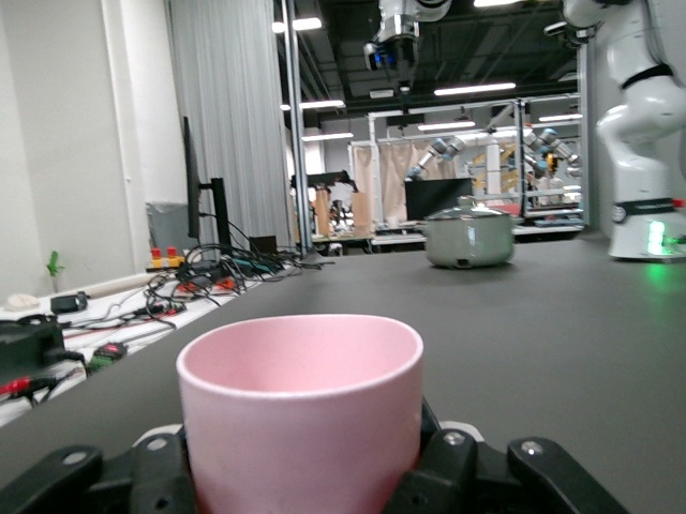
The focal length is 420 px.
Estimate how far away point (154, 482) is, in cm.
9.2
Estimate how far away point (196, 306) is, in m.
0.91
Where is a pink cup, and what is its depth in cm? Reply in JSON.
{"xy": [303, 404], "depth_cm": 9.0}
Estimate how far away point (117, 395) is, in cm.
42.3
